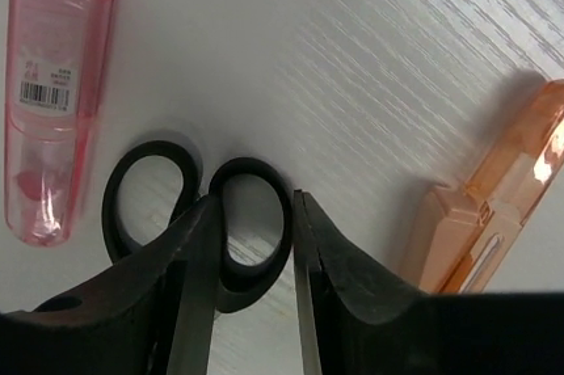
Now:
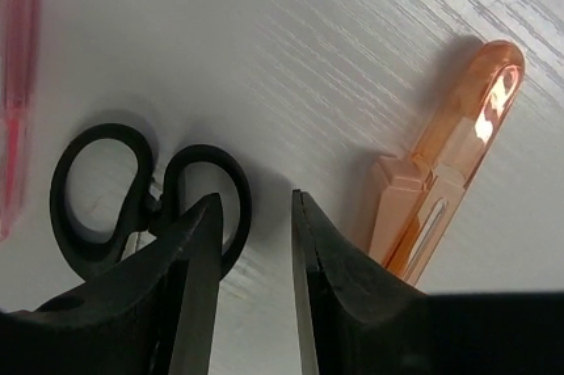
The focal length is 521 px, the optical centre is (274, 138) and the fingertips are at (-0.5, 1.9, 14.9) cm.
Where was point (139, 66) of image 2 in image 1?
[201, 84]
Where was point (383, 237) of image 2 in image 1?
[435, 269]
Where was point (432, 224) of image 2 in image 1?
[485, 259]
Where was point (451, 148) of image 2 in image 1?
[510, 184]
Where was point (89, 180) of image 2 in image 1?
[147, 191]
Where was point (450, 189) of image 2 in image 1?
[506, 225]
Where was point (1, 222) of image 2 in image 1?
[64, 225]
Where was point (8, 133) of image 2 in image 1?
[77, 141]
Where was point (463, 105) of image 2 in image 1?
[524, 141]
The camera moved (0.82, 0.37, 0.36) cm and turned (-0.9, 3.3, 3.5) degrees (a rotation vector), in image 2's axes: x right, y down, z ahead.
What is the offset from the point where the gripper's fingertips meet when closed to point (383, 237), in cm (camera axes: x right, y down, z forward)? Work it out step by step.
In image 1: (435, 269)
Lens distortion: small
Without the rotation = (435, 269) rotated by (0.9, -3.3, -3.5) degrees = (409, 249)
Parallax in x = 409 - 383 = 26 px
Pixels from centre = 409 - 274 = 135 px
Depth = (focal length * move right - pixels from centre * move ahead) / parallax = (521 * 0.82 - 135 * 0.36) / 26 = (427.22 - 48.6) / 26 = 378.62 / 26 = 14.6 cm
Right of the camera = (x - centre x) * depth / focal length = (383 - 274) * 14.6 / 521 = 3.1 cm
Down from the camera = (y - centre y) * depth / focal length = (237 - 138) * 14.6 / 521 = 2.8 cm
From the fingertips = (right, down, depth) - fingertips = (3.1, 2.8, 14.6) - (-0.5, 1.9, 14.9) = (3.6, 0.9, -0.3) cm
If I closed now, would that point be between the fingertips? maybe
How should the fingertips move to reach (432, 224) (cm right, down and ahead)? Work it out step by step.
In image 1: (485, 259)
Lens distortion: small
Without the rotation = (485, 259) rotated by (0.9, -3.3, -3.5) degrees = (457, 236)
Parallax in x = 457 - 432 = 25 px
Pixels from centre = 457 - 274 = 183 px
Depth = (focal length * move right - pixels from centre * move ahead) / parallax = (521 * 0.82 - 183 * 0.36) / 25 = (427.22 - 65.88) / 25 = 361.34 / 25 = 14.5 cm
Right of the camera = (x - centre x) * depth / focal length = (432 - 274) * 14.5 / 521 = 4.4 cm
Down from the camera = (y - centre y) * depth / focal length = (224 - 138) * 14.5 / 521 = 2.4 cm
From the fingertips = (right, down, depth) - fingertips = (4.4, 2.4, 14.5) - (-0.5, 1.9, 14.9) = (4.9, 0.5, -0.4) cm
If I closed now, would that point be between the fingertips? maybe
